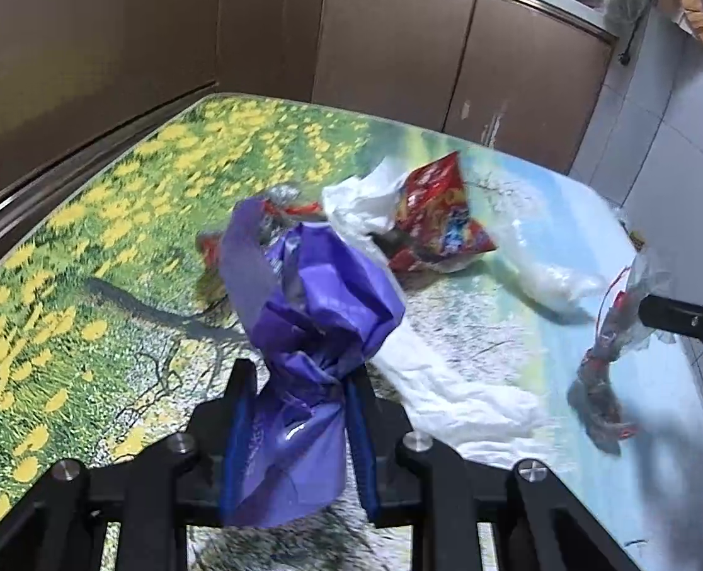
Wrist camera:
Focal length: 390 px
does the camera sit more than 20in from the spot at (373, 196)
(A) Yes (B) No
(B)
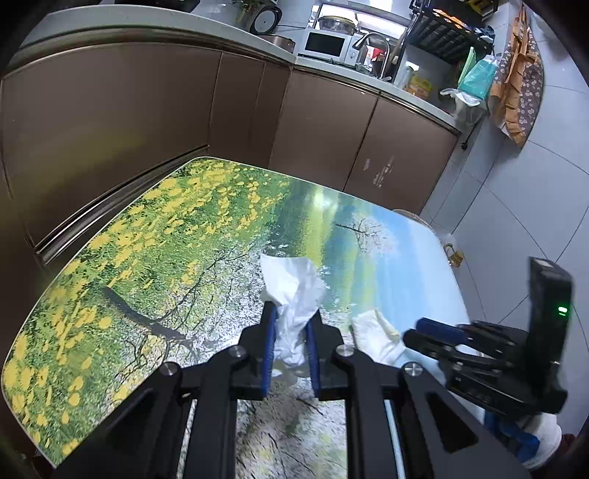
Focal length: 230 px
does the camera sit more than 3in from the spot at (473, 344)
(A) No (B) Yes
(B)
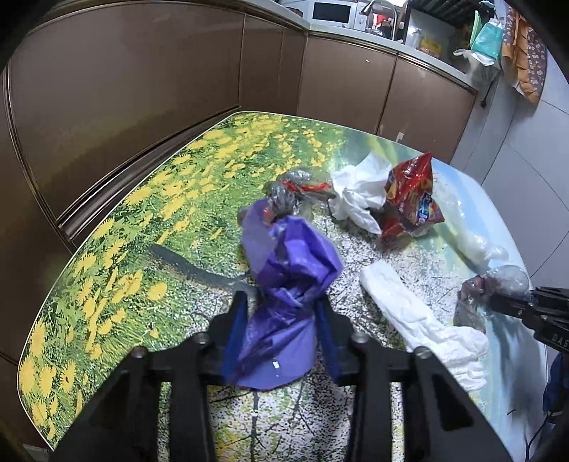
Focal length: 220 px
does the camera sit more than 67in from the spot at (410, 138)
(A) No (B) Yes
(A)
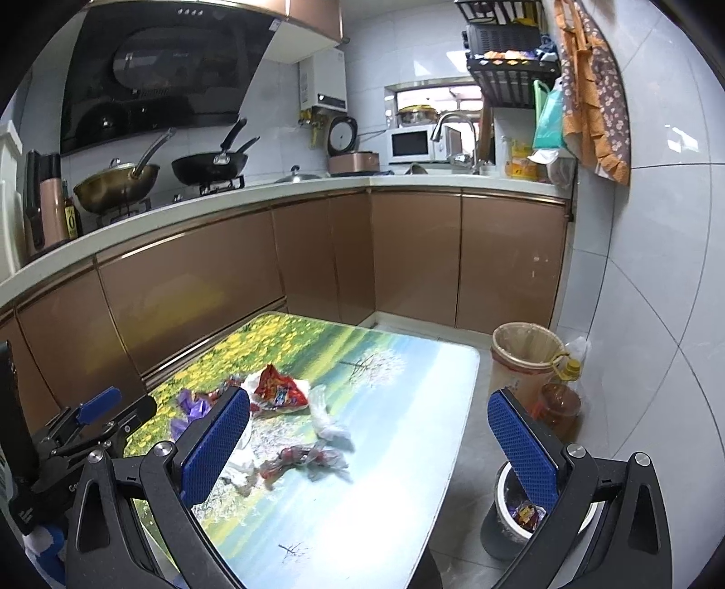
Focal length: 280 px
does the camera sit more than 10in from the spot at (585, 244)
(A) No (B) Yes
(B)
